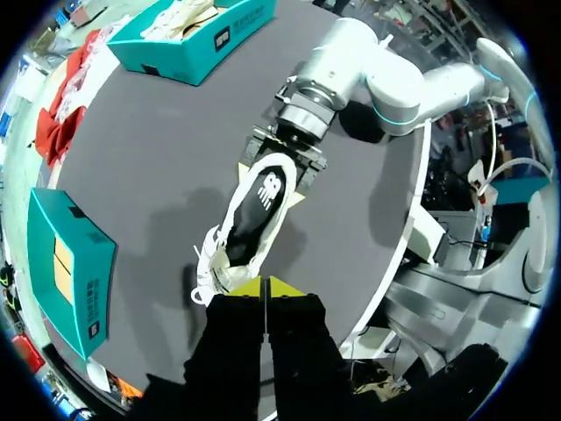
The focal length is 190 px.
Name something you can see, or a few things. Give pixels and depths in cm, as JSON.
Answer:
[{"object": "dark insole", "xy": [264, 196], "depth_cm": 30.8}]

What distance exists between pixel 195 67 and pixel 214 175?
236 millimetres

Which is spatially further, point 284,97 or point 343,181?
point 343,181

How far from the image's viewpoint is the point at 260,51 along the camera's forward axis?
13.70 inches

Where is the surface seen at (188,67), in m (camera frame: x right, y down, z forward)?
(-0.168, -0.282, 0.264)

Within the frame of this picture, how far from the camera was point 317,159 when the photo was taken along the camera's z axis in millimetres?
281

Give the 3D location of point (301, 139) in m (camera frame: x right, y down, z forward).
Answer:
(0.039, -0.094, 0.237)

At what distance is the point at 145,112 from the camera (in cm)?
31.3

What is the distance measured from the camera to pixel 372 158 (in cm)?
38.4

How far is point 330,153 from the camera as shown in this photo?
369mm

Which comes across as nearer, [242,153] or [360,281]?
[242,153]

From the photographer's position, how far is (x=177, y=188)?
12.92 inches

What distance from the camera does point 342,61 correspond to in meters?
0.203

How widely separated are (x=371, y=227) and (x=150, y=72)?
670 mm

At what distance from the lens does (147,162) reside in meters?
0.318

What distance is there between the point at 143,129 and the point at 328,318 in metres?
0.612

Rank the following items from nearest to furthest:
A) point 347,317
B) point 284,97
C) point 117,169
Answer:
point 284,97 → point 117,169 → point 347,317

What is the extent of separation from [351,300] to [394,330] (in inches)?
19.65
